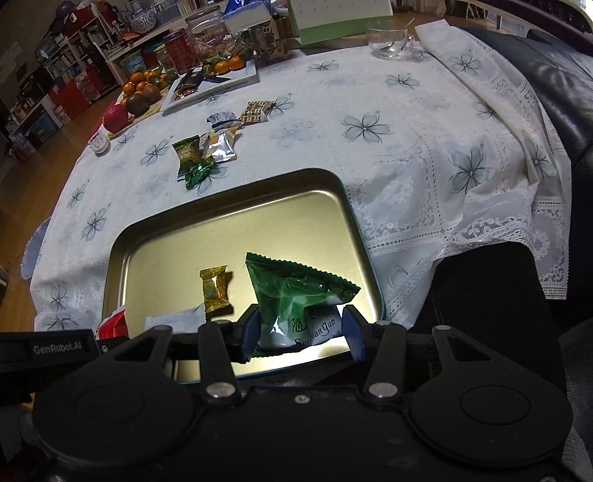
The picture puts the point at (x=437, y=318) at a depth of 8.1 inches.
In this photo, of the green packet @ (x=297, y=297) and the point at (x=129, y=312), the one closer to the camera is the green packet @ (x=297, y=297).
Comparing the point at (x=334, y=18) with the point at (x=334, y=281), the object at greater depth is the point at (x=334, y=18).
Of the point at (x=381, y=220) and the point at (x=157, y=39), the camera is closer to the point at (x=381, y=220).
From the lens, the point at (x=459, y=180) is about 12.4 inches away.
